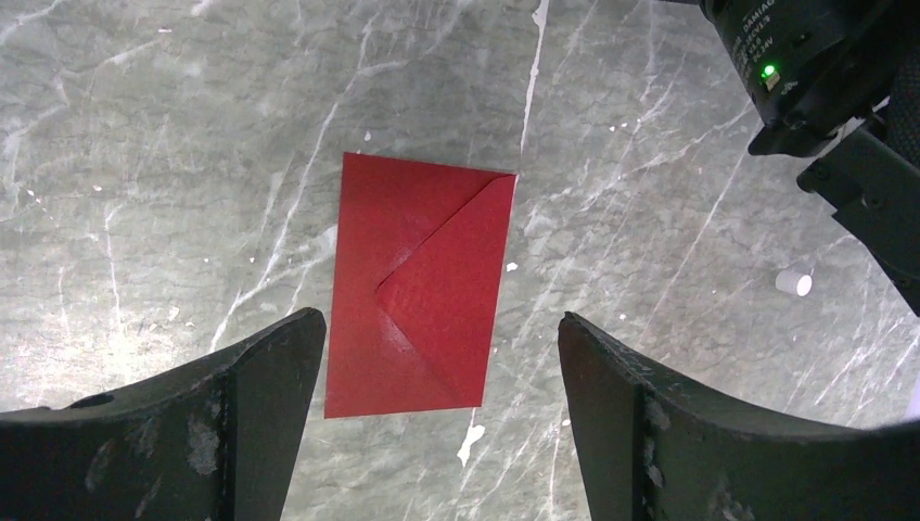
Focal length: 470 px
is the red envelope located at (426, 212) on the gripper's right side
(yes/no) no
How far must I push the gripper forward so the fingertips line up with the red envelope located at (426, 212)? 0.128 m
